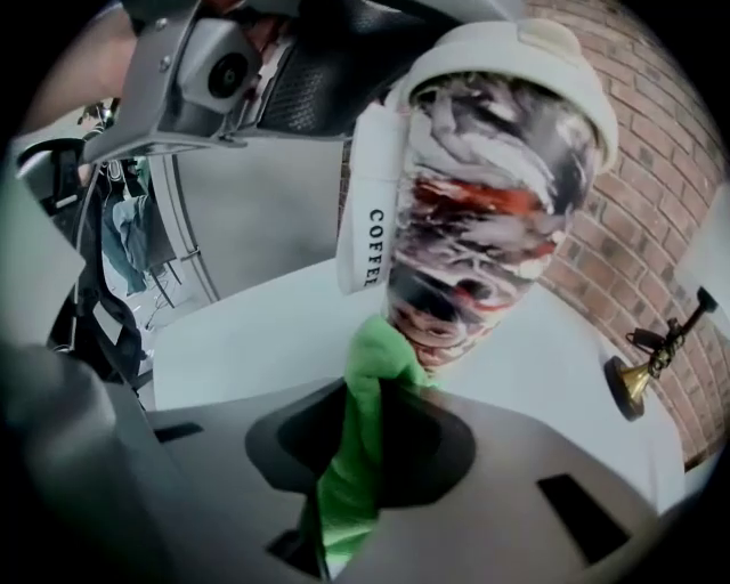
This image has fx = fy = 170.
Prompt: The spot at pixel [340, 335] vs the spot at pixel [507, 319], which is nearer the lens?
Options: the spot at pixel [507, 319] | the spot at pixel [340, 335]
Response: the spot at pixel [340, 335]

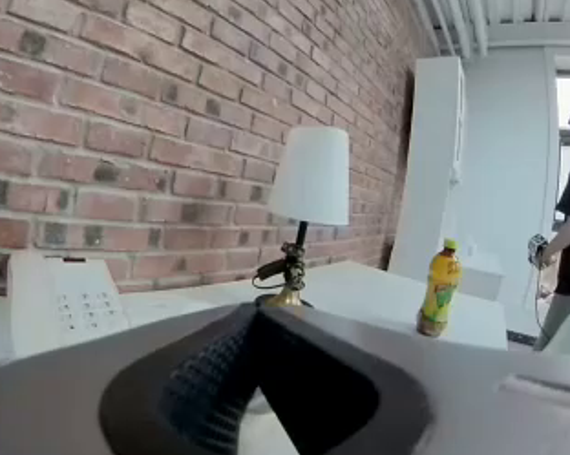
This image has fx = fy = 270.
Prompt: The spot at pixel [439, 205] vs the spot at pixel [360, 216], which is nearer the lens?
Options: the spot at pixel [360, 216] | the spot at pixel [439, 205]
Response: the spot at pixel [360, 216]

